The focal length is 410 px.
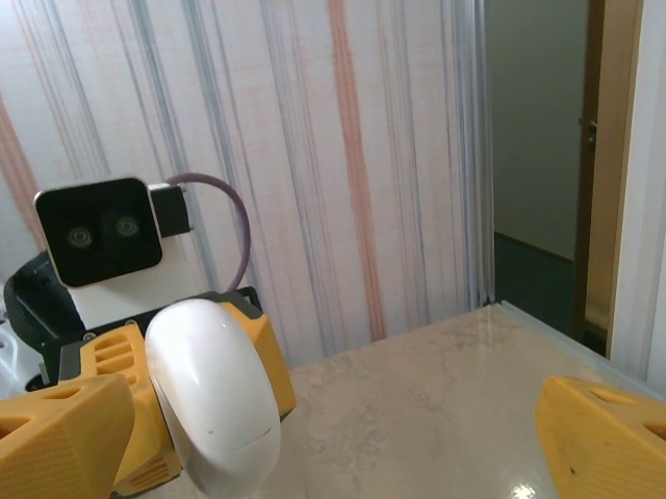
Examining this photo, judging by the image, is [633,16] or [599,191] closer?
[633,16]

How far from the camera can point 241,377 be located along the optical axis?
9.2 centimetres

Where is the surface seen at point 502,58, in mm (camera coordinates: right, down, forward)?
(1157, -1271, 2744)

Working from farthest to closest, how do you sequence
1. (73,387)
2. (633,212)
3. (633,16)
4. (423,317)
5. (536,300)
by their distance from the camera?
1. (536,300)
2. (423,317)
3. (633,212)
4. (633,16)
5. (73,387)

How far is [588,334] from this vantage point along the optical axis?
0.751m

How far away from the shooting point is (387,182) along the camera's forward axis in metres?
0.781

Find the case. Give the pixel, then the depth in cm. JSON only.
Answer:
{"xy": [213, 405], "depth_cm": 8.7}

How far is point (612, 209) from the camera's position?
644 mm

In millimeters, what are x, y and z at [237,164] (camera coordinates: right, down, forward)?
(-156, -139, 691)

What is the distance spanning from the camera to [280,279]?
2.522 ft

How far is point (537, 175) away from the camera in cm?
275.1

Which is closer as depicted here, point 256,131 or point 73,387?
point 73,387

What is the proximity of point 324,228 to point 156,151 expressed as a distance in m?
0.313

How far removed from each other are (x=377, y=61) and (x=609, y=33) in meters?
0.344

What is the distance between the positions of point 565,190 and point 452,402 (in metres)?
2.411

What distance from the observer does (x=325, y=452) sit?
556 millimetres

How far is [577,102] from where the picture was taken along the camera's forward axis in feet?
7.493

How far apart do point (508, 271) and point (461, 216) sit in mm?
2205
